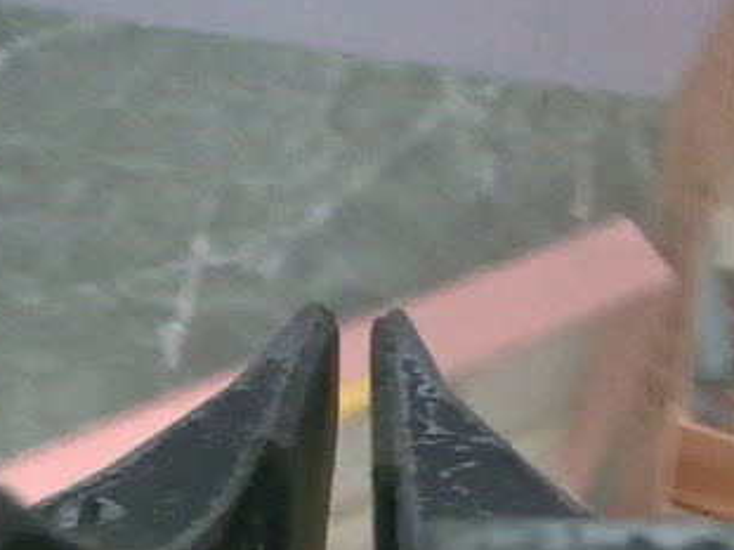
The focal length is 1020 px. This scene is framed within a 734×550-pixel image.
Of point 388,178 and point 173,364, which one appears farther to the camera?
point 388,178

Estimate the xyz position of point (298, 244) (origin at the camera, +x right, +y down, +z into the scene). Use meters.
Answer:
(-0.039, -0.018, 0.591)

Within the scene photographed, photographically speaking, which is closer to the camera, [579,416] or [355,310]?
[579,416]

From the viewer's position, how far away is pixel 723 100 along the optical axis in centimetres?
53.9

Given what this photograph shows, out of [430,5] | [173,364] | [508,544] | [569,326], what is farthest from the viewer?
[430,5]

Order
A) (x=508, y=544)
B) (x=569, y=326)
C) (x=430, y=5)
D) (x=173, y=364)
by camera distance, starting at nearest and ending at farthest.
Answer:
1. (x=508, y=544)
2. (x=569, y=326)
3. (x=173, y=364)
4. (x=430, y=5)

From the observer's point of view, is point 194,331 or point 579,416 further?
point 194,331

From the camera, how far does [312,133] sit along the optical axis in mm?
623

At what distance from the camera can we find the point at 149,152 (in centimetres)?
60.8

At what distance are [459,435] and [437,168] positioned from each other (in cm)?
53.1

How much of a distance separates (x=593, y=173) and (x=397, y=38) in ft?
0.49

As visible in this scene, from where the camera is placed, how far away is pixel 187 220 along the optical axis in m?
0.59

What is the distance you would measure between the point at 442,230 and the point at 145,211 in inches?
6.82

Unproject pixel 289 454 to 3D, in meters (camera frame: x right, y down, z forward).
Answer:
(-0.007, 0.016, 0.095)

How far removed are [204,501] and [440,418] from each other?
2.8 cm

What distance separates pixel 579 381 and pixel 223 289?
25.8 cm

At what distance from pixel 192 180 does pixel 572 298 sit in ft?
1.11

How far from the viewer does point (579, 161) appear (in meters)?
0.63

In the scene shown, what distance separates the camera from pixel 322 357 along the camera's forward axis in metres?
0.12

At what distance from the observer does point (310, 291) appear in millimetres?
579

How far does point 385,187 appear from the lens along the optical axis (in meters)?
0.61

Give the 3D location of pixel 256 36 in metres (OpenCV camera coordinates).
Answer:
(-0.071, -0.154, 0.651)

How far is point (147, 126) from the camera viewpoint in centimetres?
61.5
